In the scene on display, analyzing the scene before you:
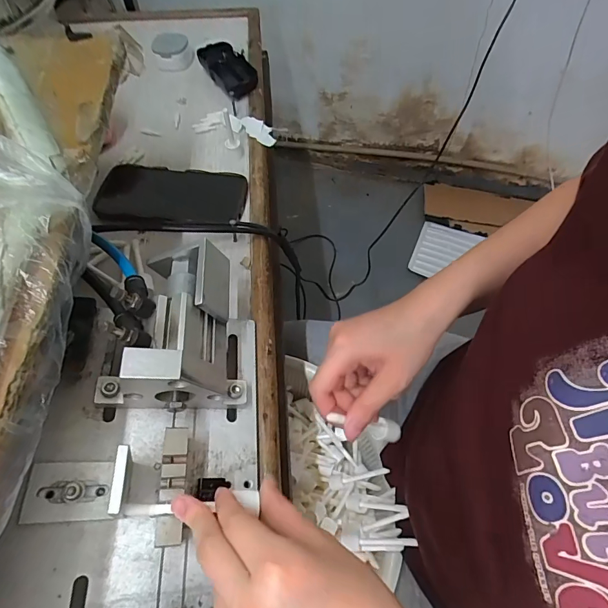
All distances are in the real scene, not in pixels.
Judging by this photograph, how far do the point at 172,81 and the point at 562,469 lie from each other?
0.67 metres

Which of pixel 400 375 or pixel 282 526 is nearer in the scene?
pixel 282 526

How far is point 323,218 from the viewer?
4.862 feet

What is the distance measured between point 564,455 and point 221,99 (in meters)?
0.58

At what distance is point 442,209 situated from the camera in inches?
55.97

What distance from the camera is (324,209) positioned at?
4.951ft

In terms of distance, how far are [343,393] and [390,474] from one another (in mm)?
204

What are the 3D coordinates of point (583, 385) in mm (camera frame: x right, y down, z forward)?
(131, 38, 184)

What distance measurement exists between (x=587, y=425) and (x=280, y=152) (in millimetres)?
1542

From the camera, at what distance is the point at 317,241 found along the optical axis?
1417 mm

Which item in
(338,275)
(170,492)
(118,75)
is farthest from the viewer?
(338,275)

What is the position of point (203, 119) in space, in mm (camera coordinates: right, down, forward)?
(-139, -256, 545)

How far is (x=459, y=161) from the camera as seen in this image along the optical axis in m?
1.50

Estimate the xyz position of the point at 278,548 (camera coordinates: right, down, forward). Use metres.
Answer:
(-0.012, 0.115, 0.185)

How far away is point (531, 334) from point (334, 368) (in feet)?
0.44

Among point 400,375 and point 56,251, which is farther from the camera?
point 400,375

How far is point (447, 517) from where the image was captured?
299 mm

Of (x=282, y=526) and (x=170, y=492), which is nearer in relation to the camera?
(x=282, y=526)

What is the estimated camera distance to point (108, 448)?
279mm

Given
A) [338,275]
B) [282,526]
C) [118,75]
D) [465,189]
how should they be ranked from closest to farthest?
[282,526] < [118,75] < [338,275] < [465,189]

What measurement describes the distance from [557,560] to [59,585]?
27.5cm

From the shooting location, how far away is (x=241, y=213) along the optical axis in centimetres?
45.4

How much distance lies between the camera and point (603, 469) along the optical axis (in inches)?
6.91
